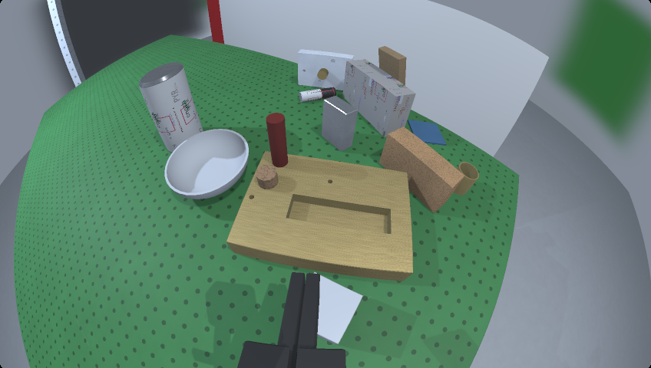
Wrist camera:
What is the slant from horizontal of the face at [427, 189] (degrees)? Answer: 90 degrees
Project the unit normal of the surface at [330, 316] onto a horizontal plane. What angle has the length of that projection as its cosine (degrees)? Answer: 90 degrees
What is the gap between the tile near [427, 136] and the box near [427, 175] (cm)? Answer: 5.6 cm
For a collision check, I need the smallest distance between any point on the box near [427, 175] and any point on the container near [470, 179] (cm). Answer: 2.3 cm
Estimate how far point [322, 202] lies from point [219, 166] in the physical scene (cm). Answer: 14.8 cm
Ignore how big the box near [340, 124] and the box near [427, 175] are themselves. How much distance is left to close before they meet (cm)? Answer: 4.6 cm
